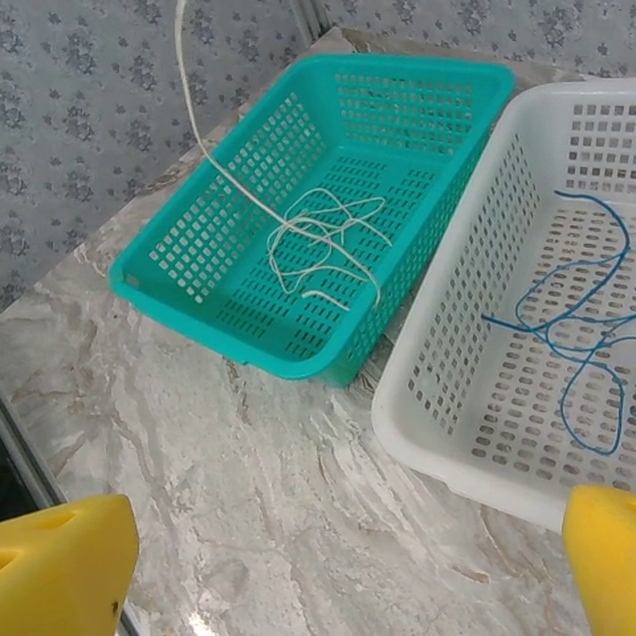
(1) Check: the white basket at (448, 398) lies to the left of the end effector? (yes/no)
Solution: No.
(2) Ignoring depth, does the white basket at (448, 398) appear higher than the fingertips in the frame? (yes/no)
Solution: Yes.
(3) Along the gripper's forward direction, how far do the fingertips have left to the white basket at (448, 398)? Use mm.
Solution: 247
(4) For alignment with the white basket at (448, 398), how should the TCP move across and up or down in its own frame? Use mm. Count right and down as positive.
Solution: [76, 141]
